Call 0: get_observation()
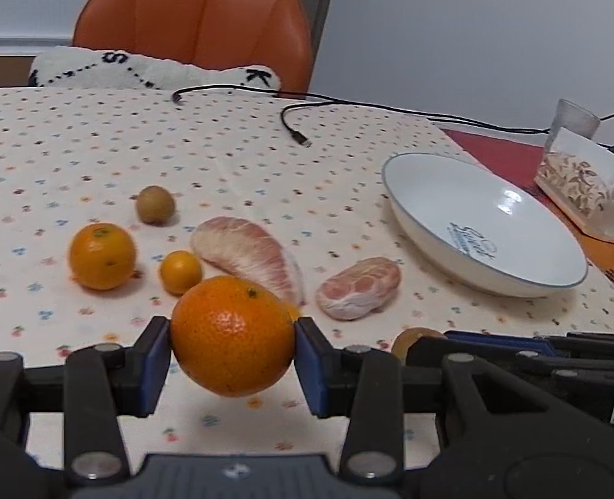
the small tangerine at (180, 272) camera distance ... 26 centimetres
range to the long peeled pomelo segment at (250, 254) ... 29 centimetres
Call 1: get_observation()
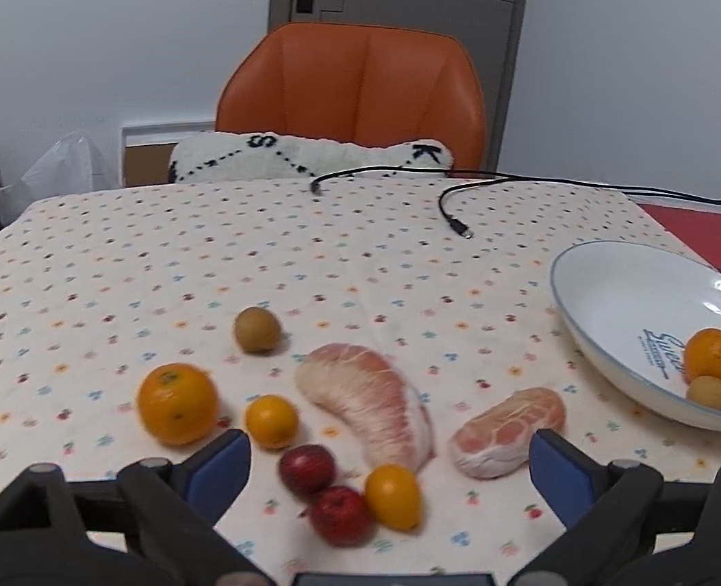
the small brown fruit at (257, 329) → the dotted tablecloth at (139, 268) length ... 14 centimetres
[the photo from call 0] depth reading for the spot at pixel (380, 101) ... 155 centimetres
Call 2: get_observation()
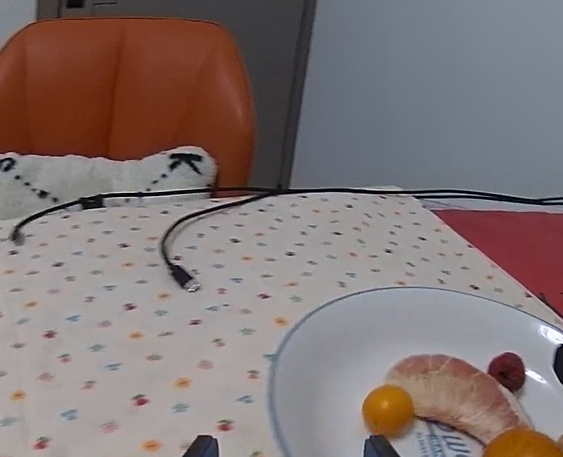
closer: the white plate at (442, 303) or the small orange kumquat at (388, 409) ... The small orange kumquat
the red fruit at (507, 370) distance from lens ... 27 centimetres
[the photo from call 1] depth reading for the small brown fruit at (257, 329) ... 28 centimetres
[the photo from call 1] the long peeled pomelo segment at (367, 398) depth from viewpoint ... 24 centimetres
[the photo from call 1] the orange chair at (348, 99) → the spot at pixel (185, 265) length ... 64 centimetres
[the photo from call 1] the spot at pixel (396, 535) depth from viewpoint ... 19 centimetres
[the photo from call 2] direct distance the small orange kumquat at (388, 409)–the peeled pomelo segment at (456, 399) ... 4 centimetres
